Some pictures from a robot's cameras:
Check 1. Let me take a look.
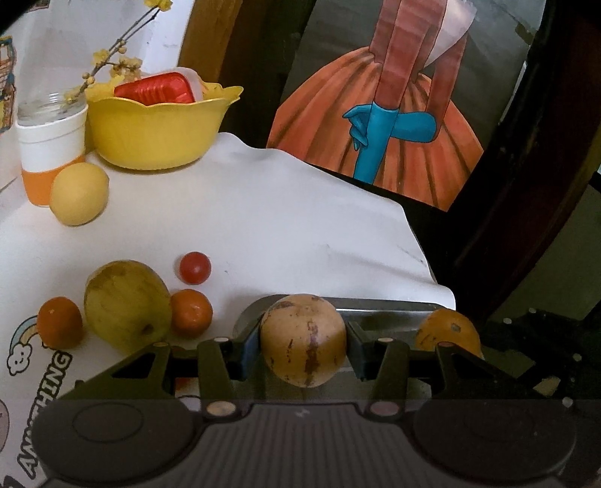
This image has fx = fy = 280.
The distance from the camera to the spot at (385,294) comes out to 25.5 cm.
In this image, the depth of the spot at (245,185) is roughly 33.3 cm.
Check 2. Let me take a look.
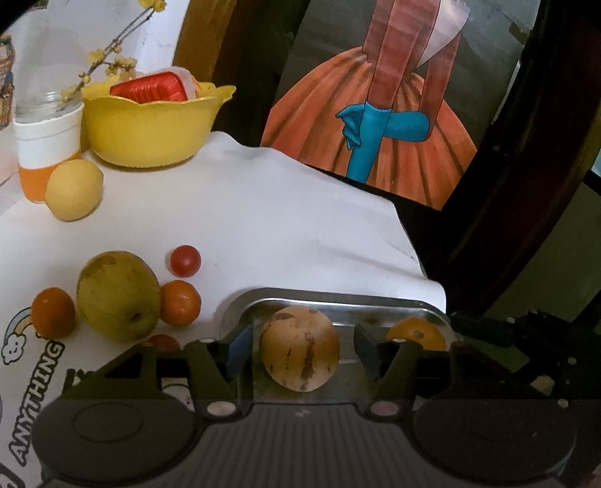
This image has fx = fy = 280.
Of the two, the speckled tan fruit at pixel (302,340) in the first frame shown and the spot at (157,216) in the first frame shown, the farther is the spot at (157,216) in the first frame shown.
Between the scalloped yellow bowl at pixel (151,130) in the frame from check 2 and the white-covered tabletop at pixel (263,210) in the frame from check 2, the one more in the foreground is the scalloped yellow bowl.
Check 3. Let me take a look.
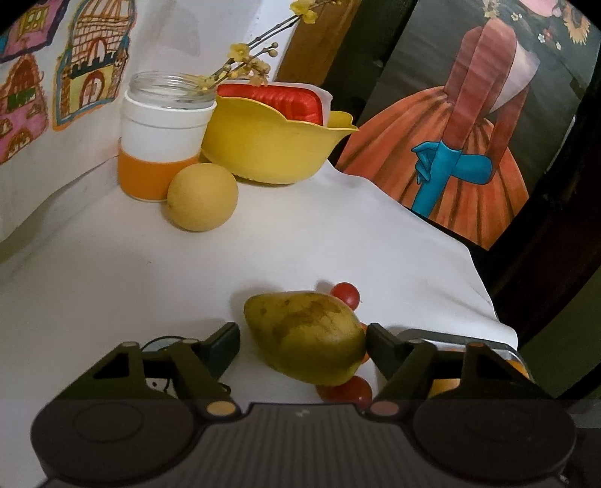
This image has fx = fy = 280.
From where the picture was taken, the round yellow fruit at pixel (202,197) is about 19.5 cm away.
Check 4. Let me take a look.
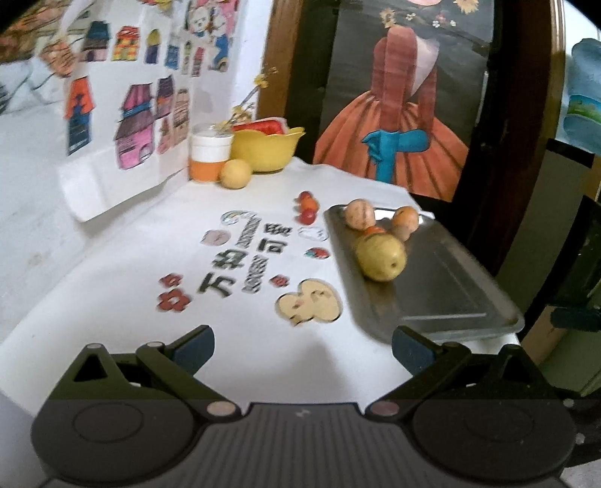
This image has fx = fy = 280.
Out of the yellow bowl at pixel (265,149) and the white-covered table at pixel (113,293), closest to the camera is the white-covered table.
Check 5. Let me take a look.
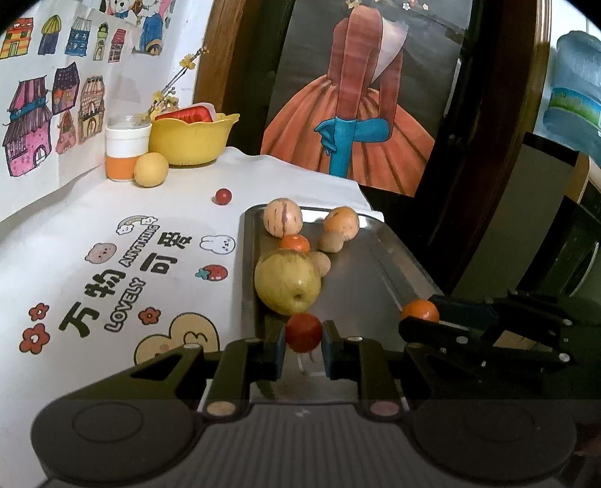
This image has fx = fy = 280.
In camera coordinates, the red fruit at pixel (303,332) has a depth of 14.1 cm.
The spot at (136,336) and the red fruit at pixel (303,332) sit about 12.8 cm from each other.
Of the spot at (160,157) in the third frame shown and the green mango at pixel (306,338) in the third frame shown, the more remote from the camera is the spot at (160,157) in the third frame shown.
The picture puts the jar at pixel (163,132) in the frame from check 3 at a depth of 17.9 cm.
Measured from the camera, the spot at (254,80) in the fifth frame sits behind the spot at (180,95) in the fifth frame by 17.1 cm.
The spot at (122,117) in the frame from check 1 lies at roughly 20.3 cm from the camera.
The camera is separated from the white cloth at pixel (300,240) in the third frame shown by 26.9 cm.
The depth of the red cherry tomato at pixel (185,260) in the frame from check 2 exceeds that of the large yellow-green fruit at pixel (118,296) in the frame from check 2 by 7.5 cm.
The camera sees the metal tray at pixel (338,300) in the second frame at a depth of 21.3 cm.
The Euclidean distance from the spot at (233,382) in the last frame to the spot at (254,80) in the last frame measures 89.4 cm.
